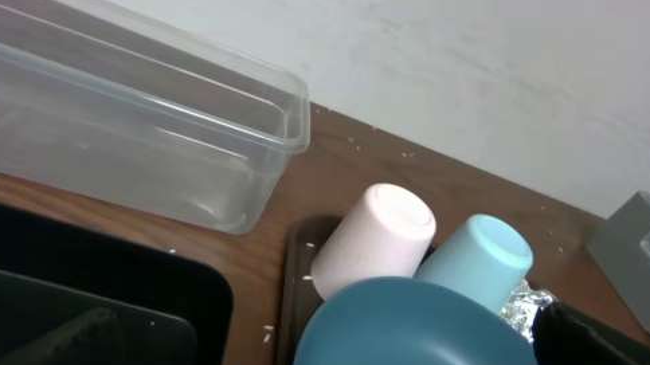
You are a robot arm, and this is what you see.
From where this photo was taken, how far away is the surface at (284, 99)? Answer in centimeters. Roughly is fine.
Roughly 39 centimeters.
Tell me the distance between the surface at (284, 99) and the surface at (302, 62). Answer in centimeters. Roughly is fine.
About 21 centimeters apart.
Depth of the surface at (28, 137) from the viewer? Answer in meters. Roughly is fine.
I'd say 0.28 meters.
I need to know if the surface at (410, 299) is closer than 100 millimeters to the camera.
No.
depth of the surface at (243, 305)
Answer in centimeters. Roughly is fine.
30 centimeters from the camera.
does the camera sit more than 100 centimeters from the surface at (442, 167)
No.
